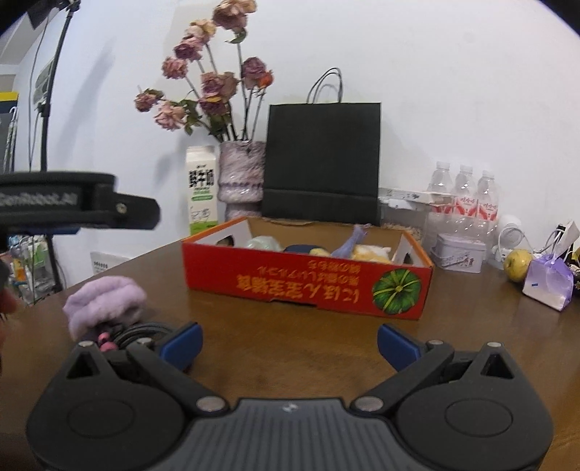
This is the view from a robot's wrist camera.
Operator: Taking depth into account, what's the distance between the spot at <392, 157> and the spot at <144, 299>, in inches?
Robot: approx. 23.8 inches
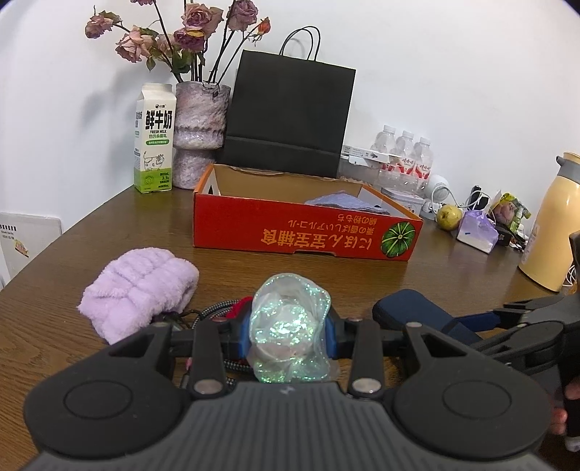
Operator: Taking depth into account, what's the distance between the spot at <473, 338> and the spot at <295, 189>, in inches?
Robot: approx. 17.5 inches
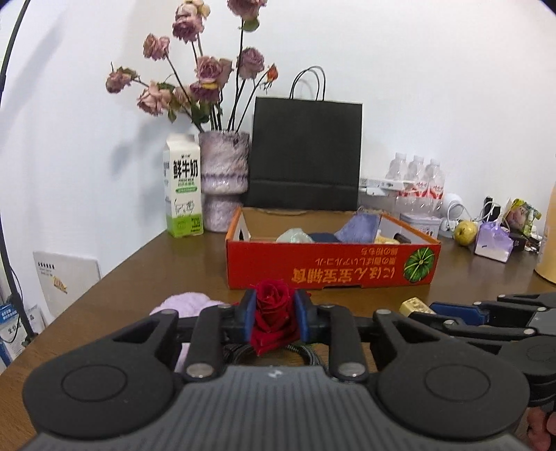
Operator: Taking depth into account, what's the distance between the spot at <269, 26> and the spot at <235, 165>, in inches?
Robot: approx. 17.7 inches
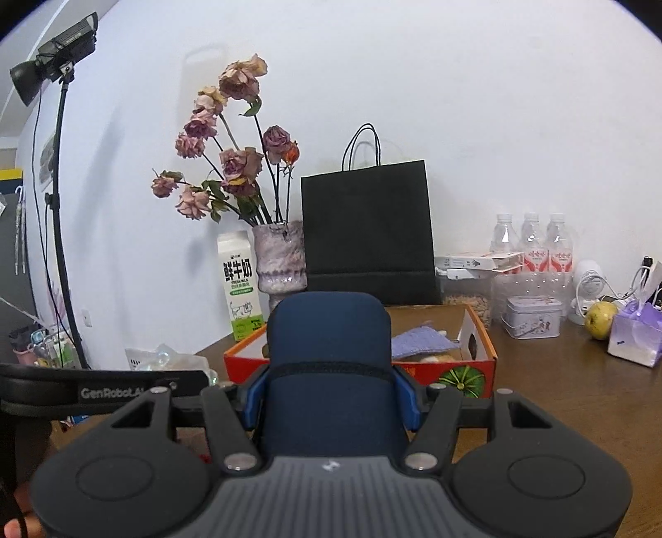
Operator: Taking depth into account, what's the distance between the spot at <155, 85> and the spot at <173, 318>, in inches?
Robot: approx. 34.6 inches
